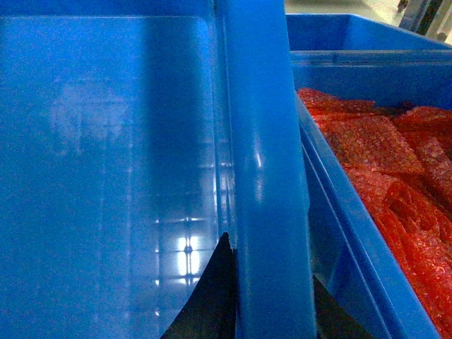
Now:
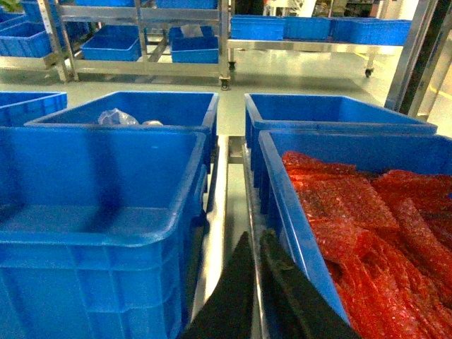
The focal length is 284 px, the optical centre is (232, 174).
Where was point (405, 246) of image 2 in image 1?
[428, 190]
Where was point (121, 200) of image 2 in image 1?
hidden
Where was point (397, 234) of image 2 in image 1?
[421, 178]
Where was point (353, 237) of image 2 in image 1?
[382, 187]
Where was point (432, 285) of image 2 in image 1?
out of view
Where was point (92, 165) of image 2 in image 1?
hidden
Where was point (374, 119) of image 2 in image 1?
[389, 42]
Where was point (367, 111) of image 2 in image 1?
[381, 32]
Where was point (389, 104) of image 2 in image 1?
[405, 23]
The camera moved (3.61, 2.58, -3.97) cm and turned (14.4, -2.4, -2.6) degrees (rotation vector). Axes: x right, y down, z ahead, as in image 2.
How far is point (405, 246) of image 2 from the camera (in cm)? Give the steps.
Match in image 1: (428, 190)
Lens distortion: small
With the camera's turn undone = (428, 190) rotated by (-14.4, 2.4, 2.6) degrees = (454, 276)
Disparity in x = 454 - 405 = 49 px
Pixels from centre = 454 - 232 = 222 px
Depth = (focal length * move right - pixels from centre * move ahead) / disparity = (284 * 3.61 - 222 * (-3.97)) / 49 = (1025.24 - (-881.34)) / 49 = 1906.58 / 49 = 38.9 cm
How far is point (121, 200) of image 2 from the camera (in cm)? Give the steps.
Match in image 1: hidden, so can't triangulate
Estimated depth: about 56.6 cm
